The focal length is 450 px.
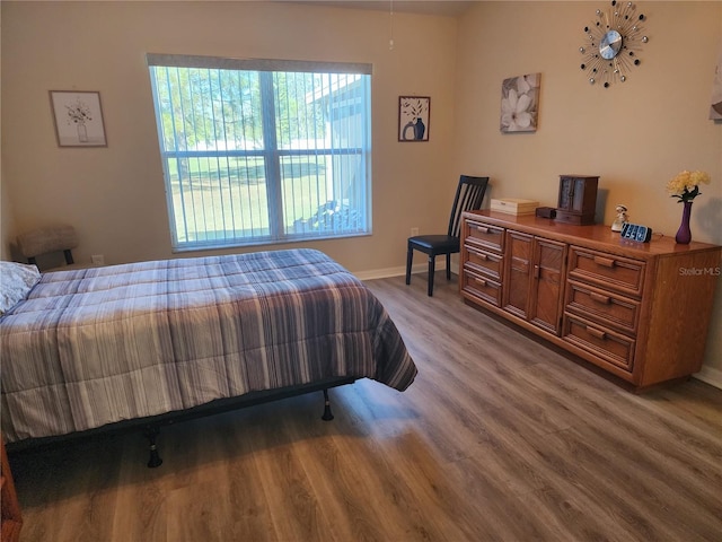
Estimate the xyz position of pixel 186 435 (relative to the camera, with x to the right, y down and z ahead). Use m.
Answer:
(-0.86, 0.81, 2.21)

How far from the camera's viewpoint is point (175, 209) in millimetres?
3941

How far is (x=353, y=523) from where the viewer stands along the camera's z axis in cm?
167

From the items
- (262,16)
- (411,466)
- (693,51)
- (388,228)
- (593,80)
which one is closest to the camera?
(411,466)

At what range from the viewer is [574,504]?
1.75 meters

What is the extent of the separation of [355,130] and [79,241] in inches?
104

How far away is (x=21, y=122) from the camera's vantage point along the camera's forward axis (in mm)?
3361

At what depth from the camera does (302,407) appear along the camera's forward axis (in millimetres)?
2443

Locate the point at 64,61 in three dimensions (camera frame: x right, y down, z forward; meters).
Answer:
(-2.24, -1.58, 3.37)

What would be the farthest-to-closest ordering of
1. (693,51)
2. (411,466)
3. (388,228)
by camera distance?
(388,228), (693,51), (411,466)

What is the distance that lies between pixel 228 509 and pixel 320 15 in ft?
12.8

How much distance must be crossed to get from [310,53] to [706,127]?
10.0ft

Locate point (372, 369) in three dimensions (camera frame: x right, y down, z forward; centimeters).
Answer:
(6, 50, 226)

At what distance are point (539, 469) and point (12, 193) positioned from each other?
404 cm

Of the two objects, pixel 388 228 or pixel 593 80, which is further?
pixel 388 228

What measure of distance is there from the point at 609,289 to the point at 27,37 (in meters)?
4.30

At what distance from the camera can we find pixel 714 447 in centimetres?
205

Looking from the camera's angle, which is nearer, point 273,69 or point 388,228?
point 273,69

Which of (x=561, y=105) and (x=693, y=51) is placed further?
(x=561, y=105)

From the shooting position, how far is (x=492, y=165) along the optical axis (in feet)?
13.9

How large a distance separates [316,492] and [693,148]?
273 cm

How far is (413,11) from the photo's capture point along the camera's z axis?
4.24 meters

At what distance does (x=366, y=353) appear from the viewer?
2.23 meters
